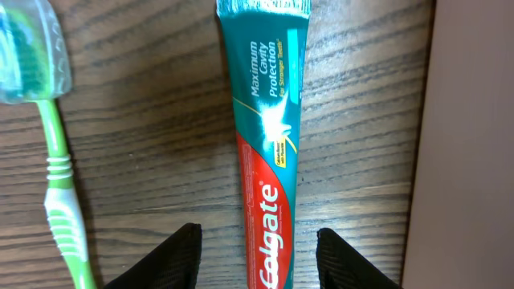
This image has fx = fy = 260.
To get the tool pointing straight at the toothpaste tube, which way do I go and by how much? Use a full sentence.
Lining the jaws up with the toothpaste tube requires a translation of 4 millimeters to the right and 70 millimeters up.

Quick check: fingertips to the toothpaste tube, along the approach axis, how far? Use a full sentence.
The forward offset of the toothpaste tube from the gripper's fingertips along the gripper's axis is 27 millimeters.

